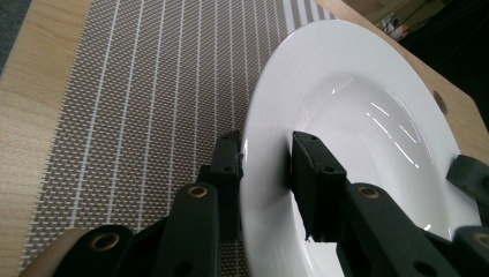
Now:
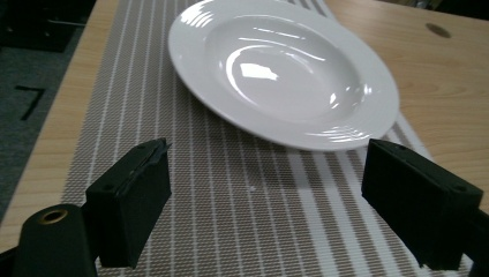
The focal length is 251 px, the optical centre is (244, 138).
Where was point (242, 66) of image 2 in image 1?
hidden
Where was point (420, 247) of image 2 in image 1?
on the gripper
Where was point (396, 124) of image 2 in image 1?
hidden
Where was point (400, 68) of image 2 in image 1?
hidden
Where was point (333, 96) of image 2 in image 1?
hidden
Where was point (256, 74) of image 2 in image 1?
hidden
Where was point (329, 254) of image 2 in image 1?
out of view
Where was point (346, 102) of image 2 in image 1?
hidden
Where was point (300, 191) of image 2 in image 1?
out of view
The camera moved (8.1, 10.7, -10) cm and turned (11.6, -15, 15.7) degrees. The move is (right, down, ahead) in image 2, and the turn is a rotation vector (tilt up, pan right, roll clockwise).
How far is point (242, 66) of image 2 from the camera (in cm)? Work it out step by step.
Same point in image 1: hidden, so can't triangulate
Depth by eye ≈ 24.9 cm
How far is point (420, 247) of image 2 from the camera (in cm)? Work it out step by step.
Same point in image 1: it moves with the camera, so can't triangulate
Depth by eye ≈ 6.9 cm
